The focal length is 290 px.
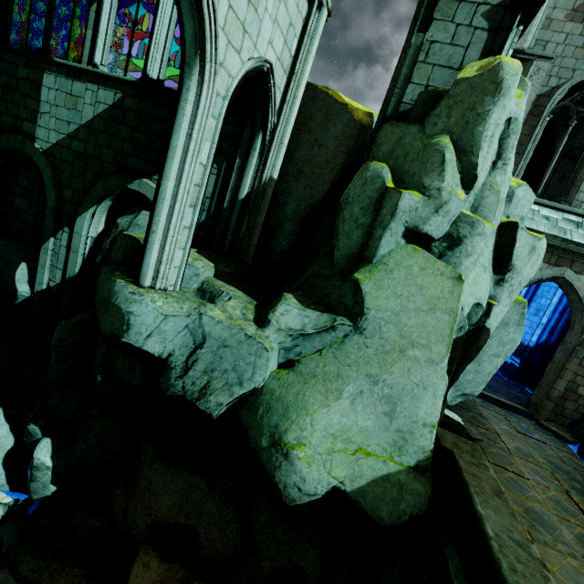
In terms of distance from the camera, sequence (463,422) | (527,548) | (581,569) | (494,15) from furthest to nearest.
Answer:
(463,422) > (494,15) > (581,569) > (527,548)

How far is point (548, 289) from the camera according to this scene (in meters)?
15.4

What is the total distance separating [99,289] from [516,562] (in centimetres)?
835

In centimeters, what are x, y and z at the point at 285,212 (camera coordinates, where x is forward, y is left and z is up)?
(845, 20, 231)

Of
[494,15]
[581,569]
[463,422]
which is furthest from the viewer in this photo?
[463,422]

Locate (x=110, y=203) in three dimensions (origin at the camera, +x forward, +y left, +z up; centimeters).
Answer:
(945, 586, 288)

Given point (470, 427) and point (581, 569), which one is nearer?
point (581, 569)

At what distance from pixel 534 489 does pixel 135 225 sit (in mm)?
12355

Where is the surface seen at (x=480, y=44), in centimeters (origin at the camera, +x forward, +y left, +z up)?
(614, -396, 521)

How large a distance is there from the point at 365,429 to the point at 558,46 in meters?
14.3

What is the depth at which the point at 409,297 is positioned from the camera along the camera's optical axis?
507cm

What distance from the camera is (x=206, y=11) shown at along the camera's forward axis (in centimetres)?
435

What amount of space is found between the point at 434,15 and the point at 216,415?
31.1 feet

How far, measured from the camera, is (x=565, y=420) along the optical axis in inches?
422

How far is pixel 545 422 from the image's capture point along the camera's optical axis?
1053 cm

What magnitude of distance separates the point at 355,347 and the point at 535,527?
4959 millimetres

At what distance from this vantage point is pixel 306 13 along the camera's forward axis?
7.04 metres

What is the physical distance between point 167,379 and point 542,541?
747cm

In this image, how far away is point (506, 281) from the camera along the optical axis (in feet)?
22.9

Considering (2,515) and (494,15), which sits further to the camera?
(2,515)

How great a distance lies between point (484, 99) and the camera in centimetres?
494

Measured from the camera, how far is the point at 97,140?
9141mm

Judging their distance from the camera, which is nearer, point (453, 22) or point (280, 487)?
point (280, 487)
